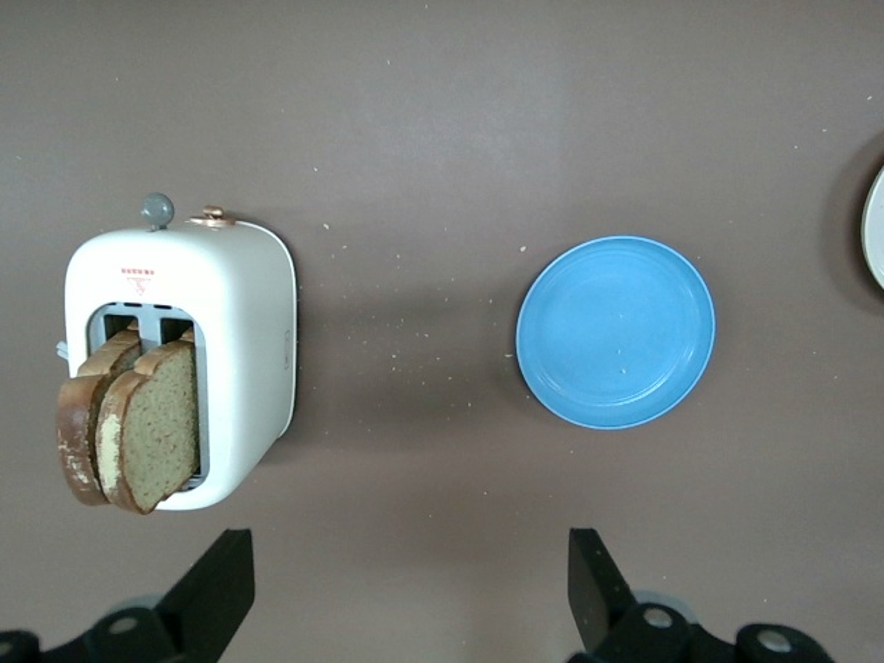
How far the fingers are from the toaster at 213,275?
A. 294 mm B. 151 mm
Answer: A.
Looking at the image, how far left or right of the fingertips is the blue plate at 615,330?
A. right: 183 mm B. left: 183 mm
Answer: A.
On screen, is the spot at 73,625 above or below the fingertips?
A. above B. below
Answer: B.
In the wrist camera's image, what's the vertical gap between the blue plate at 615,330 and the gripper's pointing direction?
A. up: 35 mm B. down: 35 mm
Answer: A.
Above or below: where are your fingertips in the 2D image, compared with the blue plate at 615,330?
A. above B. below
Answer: B.
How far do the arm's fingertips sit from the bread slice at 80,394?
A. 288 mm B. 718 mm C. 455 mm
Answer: A.
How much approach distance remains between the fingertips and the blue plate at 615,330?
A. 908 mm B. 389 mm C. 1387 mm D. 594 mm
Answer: B.
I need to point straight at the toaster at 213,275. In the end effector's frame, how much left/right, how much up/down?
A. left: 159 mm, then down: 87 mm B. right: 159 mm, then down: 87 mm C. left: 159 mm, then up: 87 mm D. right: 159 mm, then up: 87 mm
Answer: C.
